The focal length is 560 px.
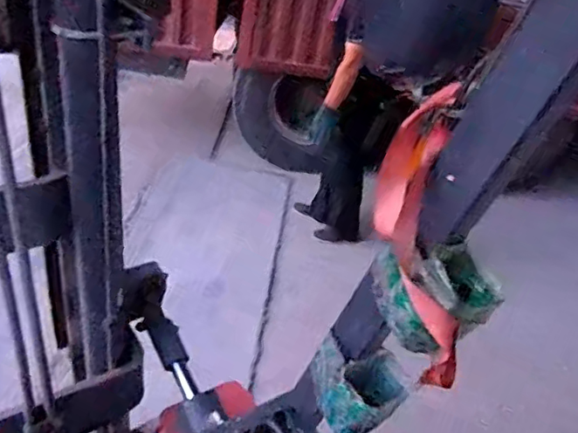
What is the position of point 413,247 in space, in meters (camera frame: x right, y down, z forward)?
(0.131, 0.033, 0.590)

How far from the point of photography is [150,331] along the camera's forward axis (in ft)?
4.14

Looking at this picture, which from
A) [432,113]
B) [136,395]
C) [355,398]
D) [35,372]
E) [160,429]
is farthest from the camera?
[160,429]

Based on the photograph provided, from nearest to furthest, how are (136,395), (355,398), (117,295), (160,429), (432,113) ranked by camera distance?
(432,113) → (355,398) → (117,295) → (136,395) → (160,429)

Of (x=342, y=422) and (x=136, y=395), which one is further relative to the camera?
(x=136, y=395)

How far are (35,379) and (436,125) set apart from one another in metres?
0.82

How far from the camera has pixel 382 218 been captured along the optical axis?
23.09 inches

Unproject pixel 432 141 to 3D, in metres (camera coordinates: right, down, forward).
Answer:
(0.140, -0.073, 0.547)

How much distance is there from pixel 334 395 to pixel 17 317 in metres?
0.54

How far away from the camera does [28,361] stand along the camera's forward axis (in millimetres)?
952

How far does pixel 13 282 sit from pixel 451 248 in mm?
687

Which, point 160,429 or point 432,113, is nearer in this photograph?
point 432,113

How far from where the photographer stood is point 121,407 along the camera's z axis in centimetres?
117.7

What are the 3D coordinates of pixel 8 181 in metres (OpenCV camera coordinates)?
(-0.412, -0.052, 0.823)

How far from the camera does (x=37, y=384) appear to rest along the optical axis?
98.7 cm

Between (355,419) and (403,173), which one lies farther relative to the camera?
(355,419)

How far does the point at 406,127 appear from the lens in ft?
1.82

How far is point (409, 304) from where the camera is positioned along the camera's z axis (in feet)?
1.88

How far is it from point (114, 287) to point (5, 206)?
0.30 metres

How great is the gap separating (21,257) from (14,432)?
1.137 ft

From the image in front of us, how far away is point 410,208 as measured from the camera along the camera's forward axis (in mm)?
579

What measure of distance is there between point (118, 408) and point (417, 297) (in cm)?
84.7

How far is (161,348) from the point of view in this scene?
1252 millimetres
